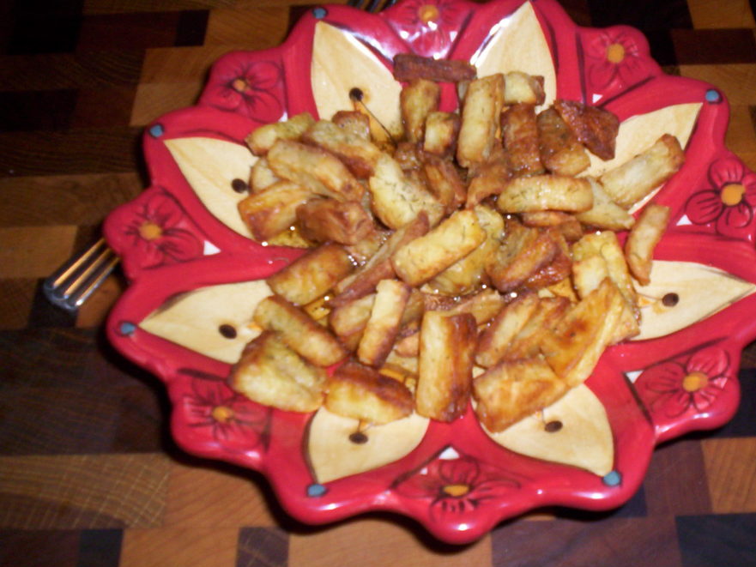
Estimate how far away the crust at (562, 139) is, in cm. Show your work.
Edges: (538, 114), (581, 173)
Physical size ≈ 2.6 cm
Size in pixels = √((581 − 538)² + (173 − 114)²) = 73 px
Focal length ≈ 940 px
Distance from the camera = focal length × physical size / size in pixels = 940 × 2.6 / 73 = 33.5 cm
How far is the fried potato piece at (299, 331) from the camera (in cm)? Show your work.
Edges: (259, 303), (341, 361)
Physical size ≈ 3.2 cm
Size in pixels = √((341 − 259)² + (361 − 303)²) = 100 px
Distance from the camera = focal length × physical size / size in pixels = 940 × 3.2 / 100 = 30.1 cm
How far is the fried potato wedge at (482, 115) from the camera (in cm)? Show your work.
Edges: (486, 76), (473, 167)
Physical size ≈ 3.4 cm
Size in pixels = √((486 − 473)² + (167 − 76)²) = 92 px
Distance from the camera = focal length × physical size / size in pixels = 940 × 3.4 / 92 = 34.7 cm
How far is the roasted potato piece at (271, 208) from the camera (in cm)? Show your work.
Edges: (249, 232), (313, 193)
Physical size ≈ 2.6 cm
Size in pixels = √((313 − 249)² + (232 − 193)²) = 75 px
Distance from the camera = focal length × physical size / size in pixels = 940 × 2.6 / 75 = 32.6 cm
